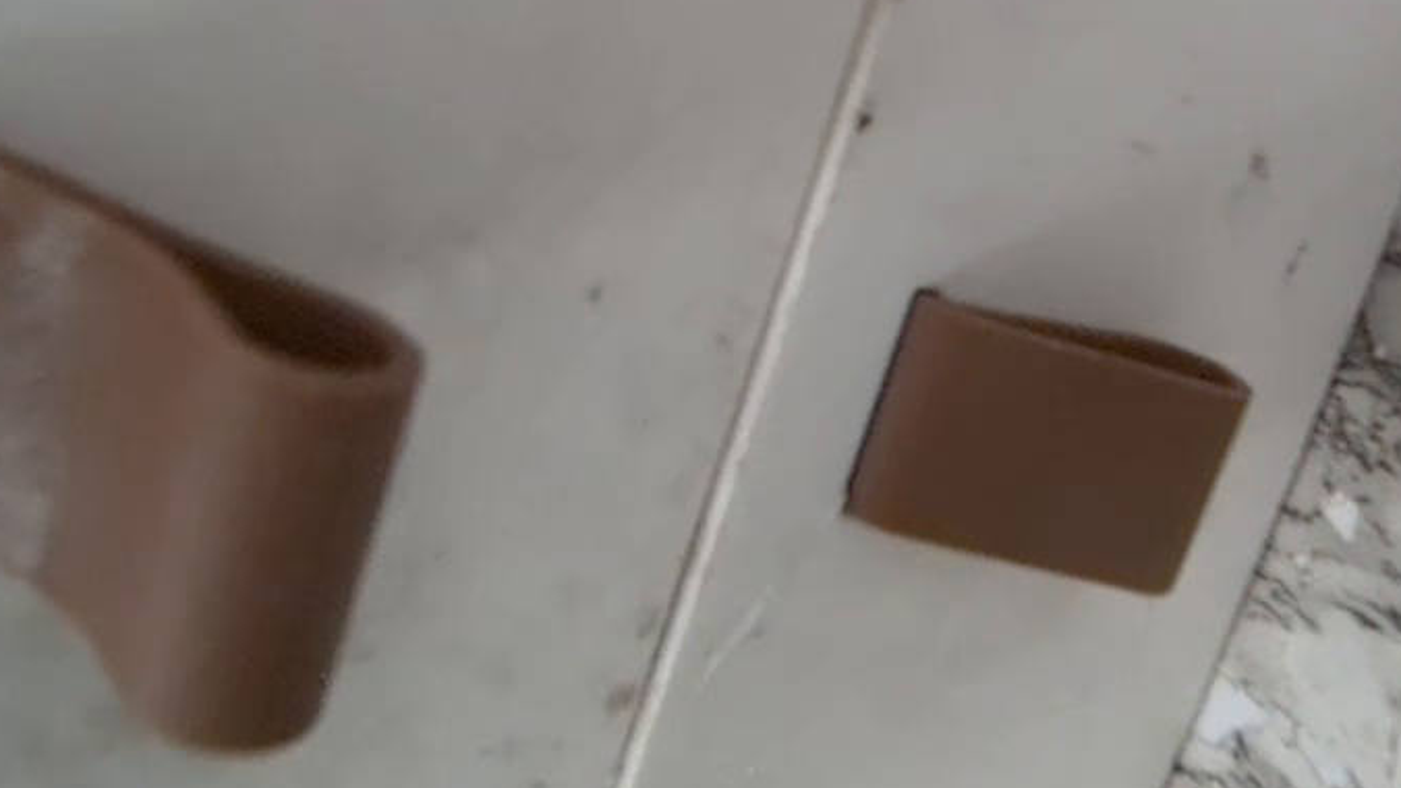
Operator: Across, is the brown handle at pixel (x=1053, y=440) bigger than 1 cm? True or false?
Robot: true
